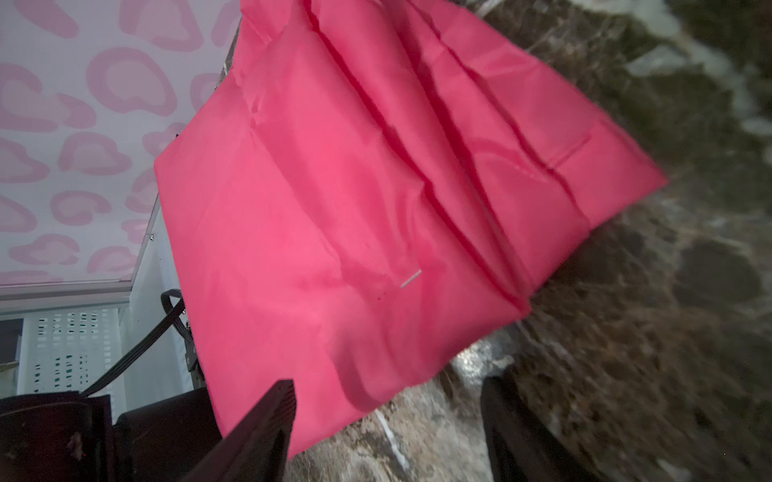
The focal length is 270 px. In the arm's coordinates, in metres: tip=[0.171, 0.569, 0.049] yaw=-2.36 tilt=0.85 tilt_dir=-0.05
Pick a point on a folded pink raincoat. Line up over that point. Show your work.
Folded pink raincoat: at (354, 188)
Going straight down, the gripper lands at: (386, 394)
Error right in the image ≈ -0.009 m
Error up in the image ≈ 0.070 m
Image right, in the arm's axes = (cos(yaw), sin(yaw)) = (cos(-2.36), sin(-2.36)) = (-0.710, -0.704)
Image up, in the arm's axes = (-sin(yaw), cos(yaw)) = (0.704, -0.710)
Move = error right * image right + error up * image up = -0.009 * (-0.710, -0.704) + 0.070 * (0.704, -0.710) = (0.056, -0.043) m
New position = tip + move = (0.171, 0.569) + (0.056, -0.043) = (0.227, 0.526) m
Distance to move = sqrt(0.056^2 + (-0.043)^2) = 0.071 m
Lined up already (within 0.02 m)? 0.071 >= 0.02, so no
